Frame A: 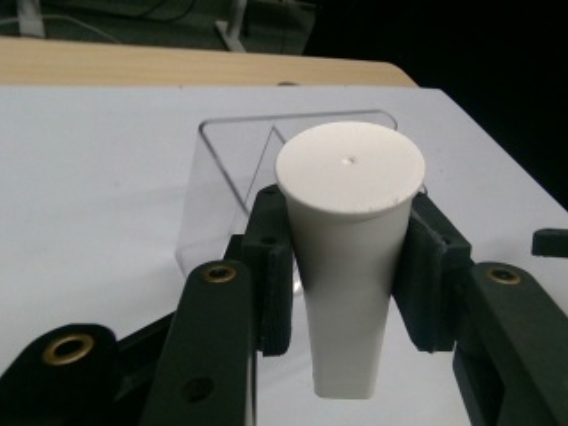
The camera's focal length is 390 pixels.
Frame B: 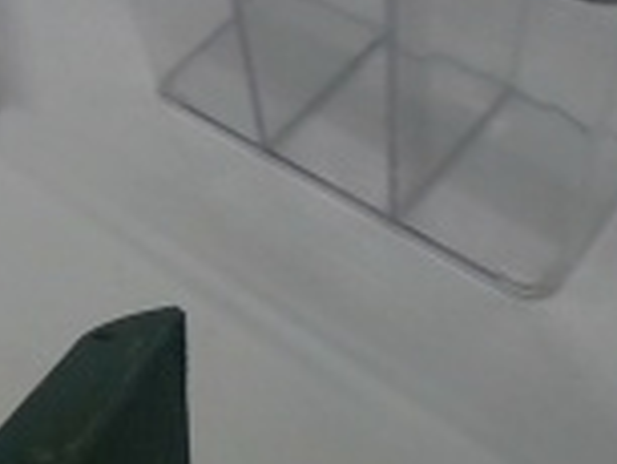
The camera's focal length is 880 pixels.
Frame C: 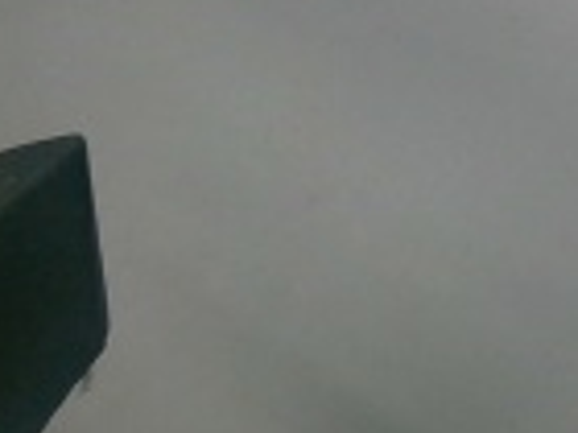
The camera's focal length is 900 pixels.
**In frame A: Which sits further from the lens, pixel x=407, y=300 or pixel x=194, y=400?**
pixel x=407, y=300

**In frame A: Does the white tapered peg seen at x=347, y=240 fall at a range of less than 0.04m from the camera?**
no

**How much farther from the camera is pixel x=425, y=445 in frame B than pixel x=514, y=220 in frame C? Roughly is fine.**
0.05m

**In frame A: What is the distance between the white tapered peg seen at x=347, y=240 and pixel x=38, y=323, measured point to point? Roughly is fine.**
0.19m

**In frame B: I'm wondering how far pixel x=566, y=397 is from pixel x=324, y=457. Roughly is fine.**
0.06m

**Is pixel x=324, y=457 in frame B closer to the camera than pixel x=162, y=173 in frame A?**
yes

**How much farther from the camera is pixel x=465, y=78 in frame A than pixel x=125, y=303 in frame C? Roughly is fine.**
0.67m

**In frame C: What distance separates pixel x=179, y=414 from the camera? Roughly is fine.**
0.14m

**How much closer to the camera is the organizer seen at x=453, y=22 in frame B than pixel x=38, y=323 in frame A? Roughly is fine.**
0.04m

